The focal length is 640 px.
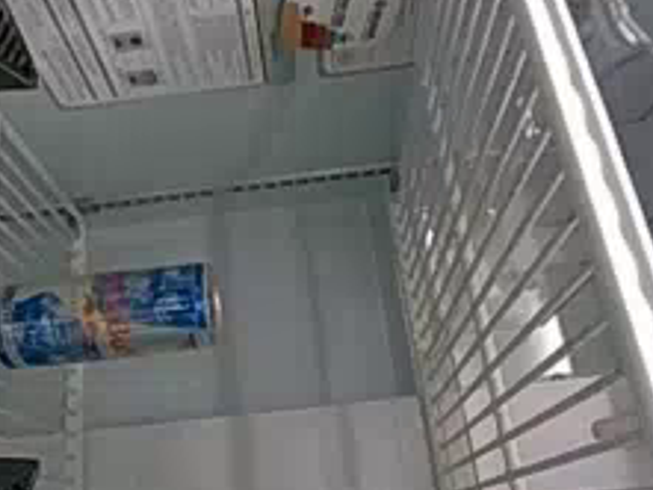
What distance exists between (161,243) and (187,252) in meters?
0.03

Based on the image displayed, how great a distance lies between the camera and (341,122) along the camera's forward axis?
491 millimetres

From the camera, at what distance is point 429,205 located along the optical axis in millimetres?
432

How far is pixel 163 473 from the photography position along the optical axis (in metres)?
0.47

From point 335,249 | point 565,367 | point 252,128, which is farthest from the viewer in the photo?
point 335,249

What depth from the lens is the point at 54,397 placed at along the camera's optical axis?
489 millimetres

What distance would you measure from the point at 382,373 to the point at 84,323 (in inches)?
10.10

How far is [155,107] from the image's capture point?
444 millimetres

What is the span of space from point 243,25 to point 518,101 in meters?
0.19

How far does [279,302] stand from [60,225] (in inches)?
7.66

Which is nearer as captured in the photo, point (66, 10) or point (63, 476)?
point (66, 10)

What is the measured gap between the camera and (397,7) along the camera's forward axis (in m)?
0.39

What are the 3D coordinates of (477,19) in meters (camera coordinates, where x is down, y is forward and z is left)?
(-0.098, 0.289, -0.064)

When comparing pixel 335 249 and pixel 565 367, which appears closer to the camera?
pixel 565 367

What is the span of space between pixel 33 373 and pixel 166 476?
0.449 feet

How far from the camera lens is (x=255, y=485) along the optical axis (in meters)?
0.47

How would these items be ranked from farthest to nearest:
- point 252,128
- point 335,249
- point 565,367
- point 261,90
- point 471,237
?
point 335,249, point 565,367, point 252,128, point 261,90, point 471,237

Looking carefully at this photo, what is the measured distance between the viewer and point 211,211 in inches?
22.65

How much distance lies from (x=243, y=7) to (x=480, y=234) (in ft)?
0.62

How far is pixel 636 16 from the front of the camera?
0.43 meters

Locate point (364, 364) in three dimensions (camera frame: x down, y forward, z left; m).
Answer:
(0.099, 0.530, -0.030)

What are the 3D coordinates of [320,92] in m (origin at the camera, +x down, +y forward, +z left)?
(-0.106, 0.456, 0.006)

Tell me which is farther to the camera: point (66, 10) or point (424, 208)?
point (424, 208)
